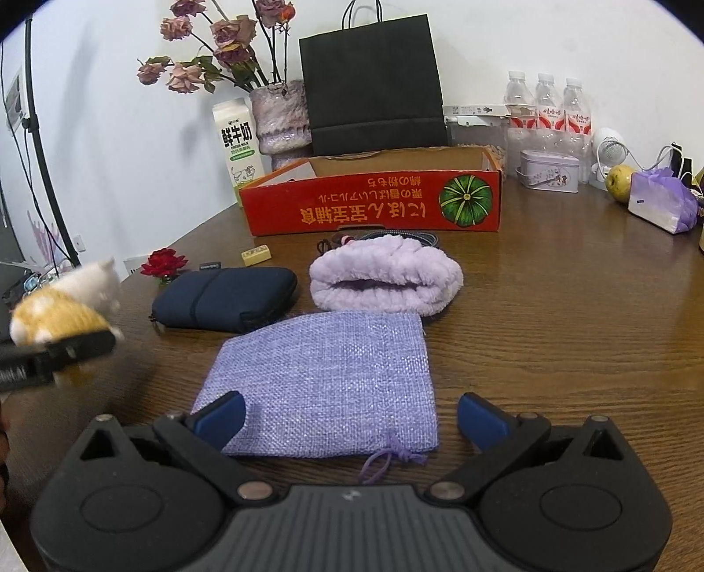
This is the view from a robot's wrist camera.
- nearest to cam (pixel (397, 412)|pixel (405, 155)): Pixel (397, 412)
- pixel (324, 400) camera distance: 15.9 cm
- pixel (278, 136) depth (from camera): 55.2 cm
